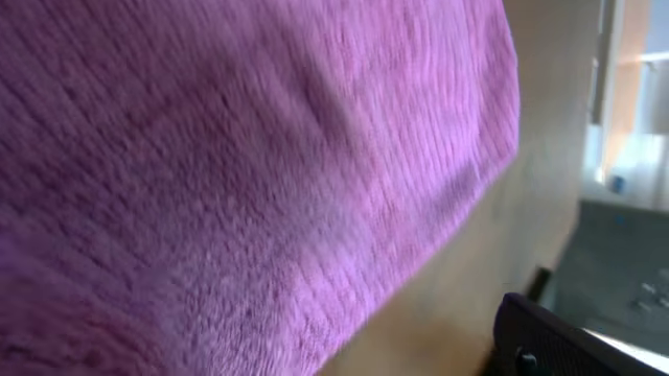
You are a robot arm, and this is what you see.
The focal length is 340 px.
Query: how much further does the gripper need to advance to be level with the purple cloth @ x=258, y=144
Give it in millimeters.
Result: 31 mm.
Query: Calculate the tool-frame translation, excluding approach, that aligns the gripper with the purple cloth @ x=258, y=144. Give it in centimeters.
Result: 2.4 cm to the left, 3.8 cm up.
